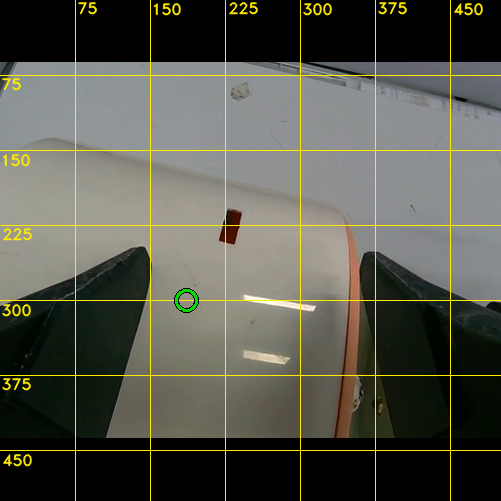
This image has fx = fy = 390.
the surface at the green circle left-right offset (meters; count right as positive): -0.026
